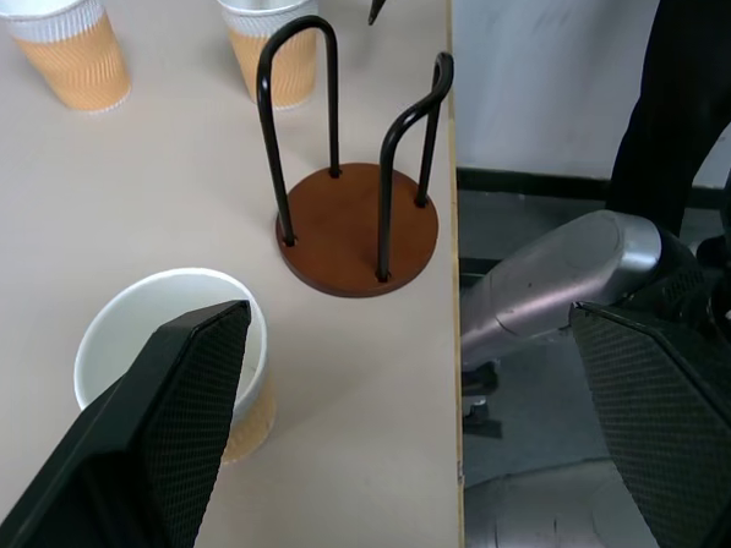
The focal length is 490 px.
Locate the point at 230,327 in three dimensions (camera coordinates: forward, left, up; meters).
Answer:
(0.092, 0.026, -0.010)

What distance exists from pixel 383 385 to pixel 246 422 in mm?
91

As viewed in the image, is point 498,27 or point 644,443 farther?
point 498,27

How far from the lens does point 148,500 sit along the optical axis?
61 millimetres

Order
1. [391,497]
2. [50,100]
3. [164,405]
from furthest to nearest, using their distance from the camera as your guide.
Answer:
[50,100]
[391,497]
[164,405]

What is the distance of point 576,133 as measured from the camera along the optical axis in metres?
0.981

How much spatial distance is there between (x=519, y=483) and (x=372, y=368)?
25.7 centimetres

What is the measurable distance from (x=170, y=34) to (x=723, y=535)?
0.501 m

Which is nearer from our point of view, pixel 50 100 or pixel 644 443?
pixel 644 443

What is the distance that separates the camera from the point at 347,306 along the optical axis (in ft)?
0.951

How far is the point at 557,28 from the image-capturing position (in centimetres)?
83.1

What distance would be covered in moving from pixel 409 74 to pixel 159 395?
15.05 inches

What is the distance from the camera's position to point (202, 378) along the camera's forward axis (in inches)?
3.02

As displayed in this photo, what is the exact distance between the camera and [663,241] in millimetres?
394

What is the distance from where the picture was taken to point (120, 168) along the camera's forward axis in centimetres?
34.9

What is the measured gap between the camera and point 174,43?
16.79 inches

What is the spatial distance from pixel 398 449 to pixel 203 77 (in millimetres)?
335

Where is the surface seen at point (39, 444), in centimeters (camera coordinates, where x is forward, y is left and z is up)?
(24.6, 17.2, -9.0)

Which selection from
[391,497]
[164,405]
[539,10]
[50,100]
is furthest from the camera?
[539,10]

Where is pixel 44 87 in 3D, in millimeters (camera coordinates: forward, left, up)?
(396, 269, 157)

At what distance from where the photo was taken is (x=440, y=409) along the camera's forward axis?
25.7 cm
